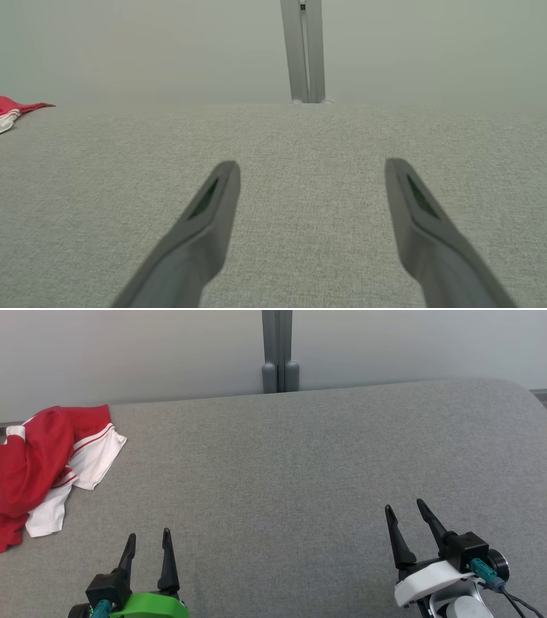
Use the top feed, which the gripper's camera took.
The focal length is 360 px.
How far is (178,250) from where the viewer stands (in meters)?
0.08

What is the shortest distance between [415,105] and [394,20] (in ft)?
0.98

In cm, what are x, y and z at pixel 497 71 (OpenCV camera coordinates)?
(42.6, -15.5, 65.5)

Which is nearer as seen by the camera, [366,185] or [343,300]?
[343,300]

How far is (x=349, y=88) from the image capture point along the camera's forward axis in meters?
0.75

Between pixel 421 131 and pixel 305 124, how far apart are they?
126 millimetres

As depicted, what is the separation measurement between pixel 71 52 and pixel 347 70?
2.089 ft

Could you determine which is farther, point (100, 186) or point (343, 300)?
point (100, 186)

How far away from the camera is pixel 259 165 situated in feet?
1.13

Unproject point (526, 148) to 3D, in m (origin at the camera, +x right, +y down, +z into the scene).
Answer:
(0.237, -0.005, 0.323)

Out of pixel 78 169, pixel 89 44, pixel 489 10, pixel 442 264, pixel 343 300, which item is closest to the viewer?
pixel 442 264

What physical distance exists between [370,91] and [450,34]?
0.18 m

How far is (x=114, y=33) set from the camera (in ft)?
2.67

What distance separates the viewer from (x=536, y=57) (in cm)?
62.3

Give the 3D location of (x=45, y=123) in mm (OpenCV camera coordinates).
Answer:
(-306, -41, 505)

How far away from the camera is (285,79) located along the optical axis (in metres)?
0.77

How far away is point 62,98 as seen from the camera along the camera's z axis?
37.35 inches

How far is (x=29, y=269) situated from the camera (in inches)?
10.79

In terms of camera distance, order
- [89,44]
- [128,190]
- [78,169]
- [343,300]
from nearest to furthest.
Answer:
1. [343,300]
2. [128,190]
3. [78,169]
4. [89,44]

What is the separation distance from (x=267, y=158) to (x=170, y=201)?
0.10m

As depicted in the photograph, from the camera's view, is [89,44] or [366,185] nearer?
[366,185]

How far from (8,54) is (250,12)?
640 millimetres

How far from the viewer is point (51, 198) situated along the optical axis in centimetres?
34.2
